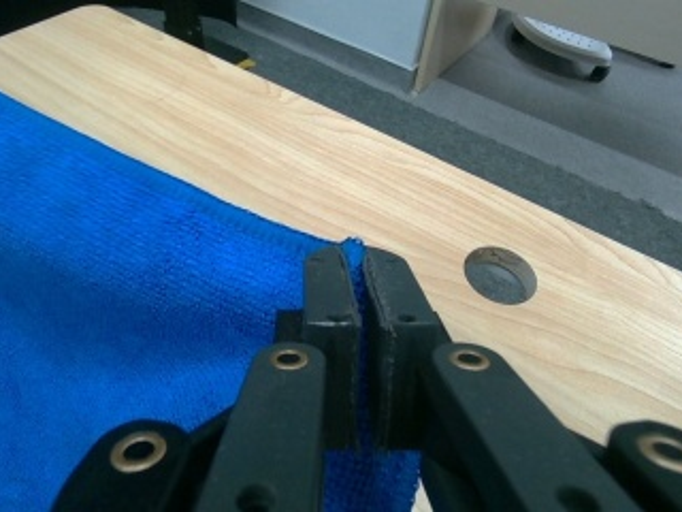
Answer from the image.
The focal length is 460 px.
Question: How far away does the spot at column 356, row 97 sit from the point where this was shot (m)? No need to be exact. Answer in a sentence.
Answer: The camera is separated from the spot at column 356, row 97 by 1.49 m.

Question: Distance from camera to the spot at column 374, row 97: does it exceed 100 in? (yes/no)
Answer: no

